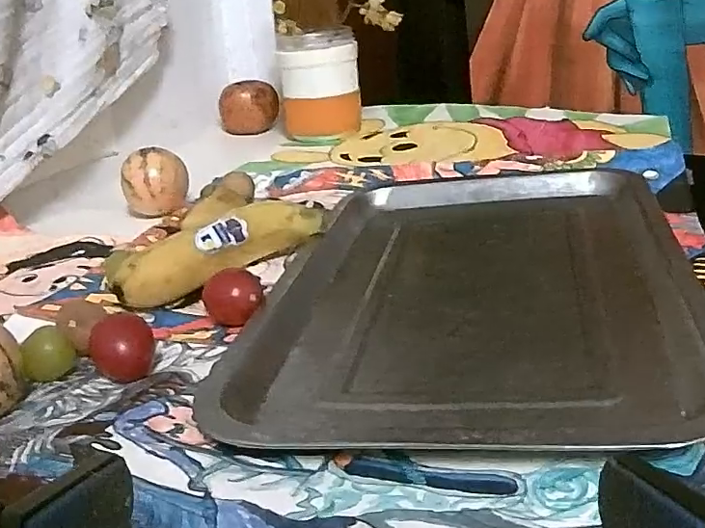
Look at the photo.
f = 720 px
Moving the red apple horizontally to reach the empty metal tray at 483,317: right or left?
a) left b) right
b
Which side is the smaller striped melon on compared to the empty metal tray at 483,317 in the image, right or left?
a) right b) left
b
Relative to the camera, is the smaller striped melon closer or farther than the empty metal tray at 483,317?
a) closer b) farther
b
Measured against the smaller striped melon, does the white-and-orange jar sit left or right in the frame?
a) right b) left
a
depth check: moving the empty metal tray at 483,317 to the white-and-orange jar, does it go closer to the camera or farther from it?
a) farther b) closer
a
